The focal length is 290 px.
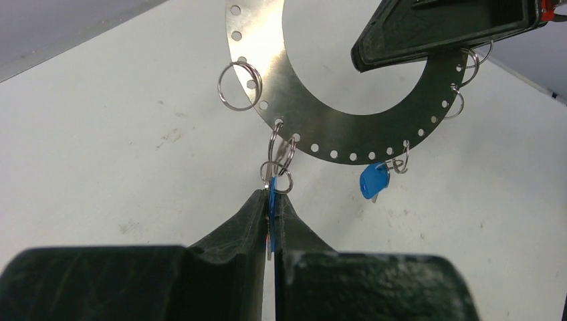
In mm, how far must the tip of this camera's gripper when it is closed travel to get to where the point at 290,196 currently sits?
202

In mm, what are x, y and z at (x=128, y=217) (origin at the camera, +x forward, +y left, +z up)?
(309, 164, -57)

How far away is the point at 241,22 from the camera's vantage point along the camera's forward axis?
133 millimetres

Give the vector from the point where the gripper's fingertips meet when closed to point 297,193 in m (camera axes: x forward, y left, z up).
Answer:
(0.204, -0.025, -0.019)

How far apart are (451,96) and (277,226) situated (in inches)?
5.15

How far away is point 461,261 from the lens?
13.60 inches

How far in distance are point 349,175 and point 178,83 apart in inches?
10.45

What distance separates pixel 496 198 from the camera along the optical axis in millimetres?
396

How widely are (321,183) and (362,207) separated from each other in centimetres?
5.9

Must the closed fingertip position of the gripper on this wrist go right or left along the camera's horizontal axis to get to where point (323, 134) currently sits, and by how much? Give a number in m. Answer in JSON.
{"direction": "right", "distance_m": 0.026}

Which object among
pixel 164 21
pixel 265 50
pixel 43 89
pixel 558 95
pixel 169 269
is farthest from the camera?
pixel 558 95

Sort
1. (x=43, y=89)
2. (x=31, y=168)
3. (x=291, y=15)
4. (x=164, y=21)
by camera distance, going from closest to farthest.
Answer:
(x=31, y=168) → (x=43, y=89) → (x=164, y=21) → (x=291, y=15)

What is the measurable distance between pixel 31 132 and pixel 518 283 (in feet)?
1.985

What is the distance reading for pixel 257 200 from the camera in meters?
0.123

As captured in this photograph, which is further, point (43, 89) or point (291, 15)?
point (291, 15)

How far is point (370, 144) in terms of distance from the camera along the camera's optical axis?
0.507ft

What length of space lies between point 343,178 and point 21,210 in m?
0.357

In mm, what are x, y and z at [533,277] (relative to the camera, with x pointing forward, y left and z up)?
(350, -308, -139)

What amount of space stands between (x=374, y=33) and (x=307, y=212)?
0.235m

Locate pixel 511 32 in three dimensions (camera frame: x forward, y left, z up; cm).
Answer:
(14.3, -11.5, 6.6)

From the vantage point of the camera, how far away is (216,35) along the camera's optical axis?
0.458 metres

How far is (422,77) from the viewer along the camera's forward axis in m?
0.158

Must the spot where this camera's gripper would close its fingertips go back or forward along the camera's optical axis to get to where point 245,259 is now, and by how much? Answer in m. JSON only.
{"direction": "back", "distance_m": 0.084}

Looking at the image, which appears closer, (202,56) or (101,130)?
(101,130)

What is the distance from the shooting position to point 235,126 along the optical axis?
0.384 m

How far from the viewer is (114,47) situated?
16.31 inches
